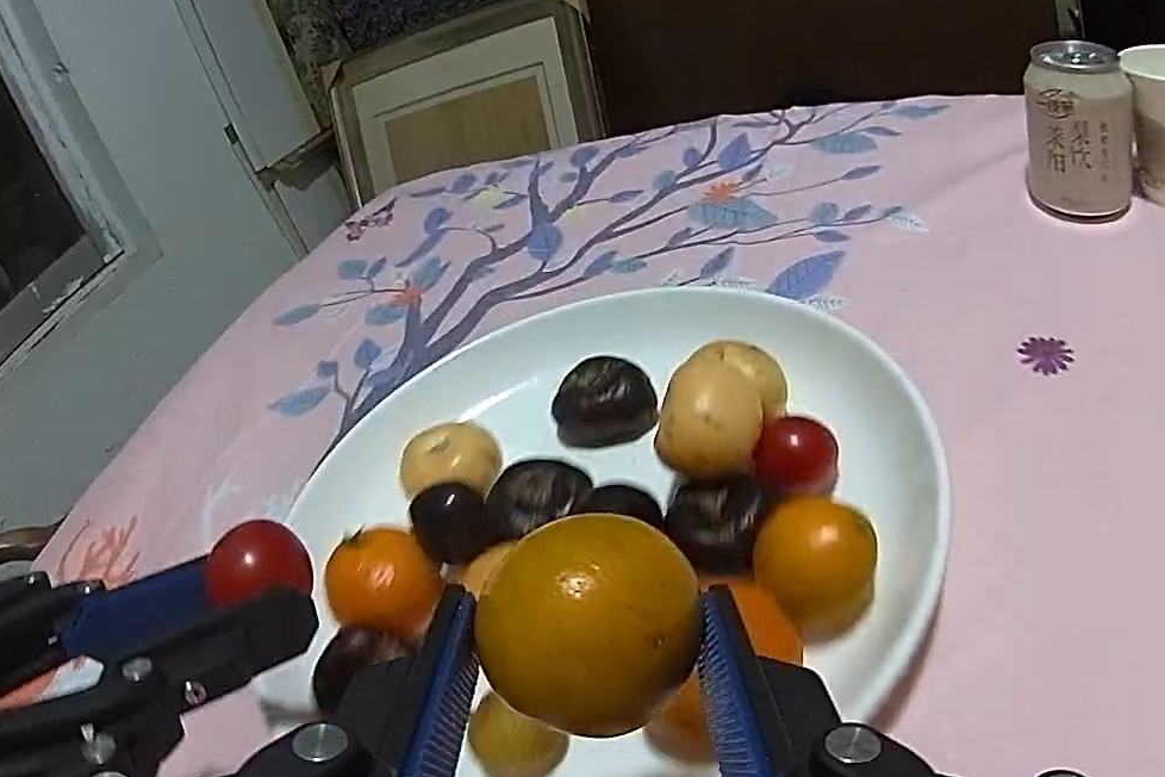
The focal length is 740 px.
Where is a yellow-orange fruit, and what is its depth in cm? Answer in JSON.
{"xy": [589, 622], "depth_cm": 10.2}
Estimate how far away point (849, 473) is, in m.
0.247
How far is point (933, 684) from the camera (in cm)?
19.2
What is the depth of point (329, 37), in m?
1.505
